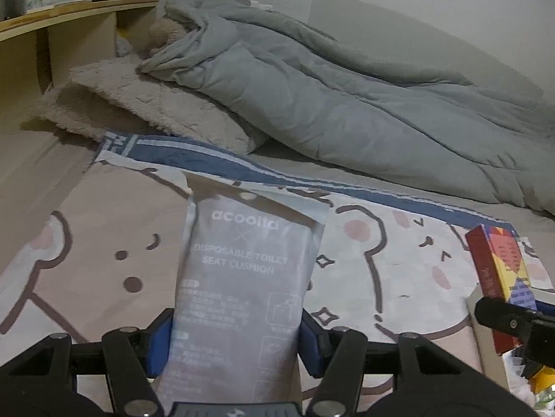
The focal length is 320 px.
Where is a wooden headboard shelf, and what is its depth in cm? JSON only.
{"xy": [22, 21], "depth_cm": 38.2}
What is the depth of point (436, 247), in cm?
49.7
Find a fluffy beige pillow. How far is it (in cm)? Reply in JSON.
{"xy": [158, 103], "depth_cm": 56.2}
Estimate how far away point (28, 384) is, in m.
0.06
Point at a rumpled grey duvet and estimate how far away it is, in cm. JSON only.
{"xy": [342, 99], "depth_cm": 69.7}
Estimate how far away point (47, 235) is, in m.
0.38
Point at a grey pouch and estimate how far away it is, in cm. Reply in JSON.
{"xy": [249, 284], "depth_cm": 13.2}
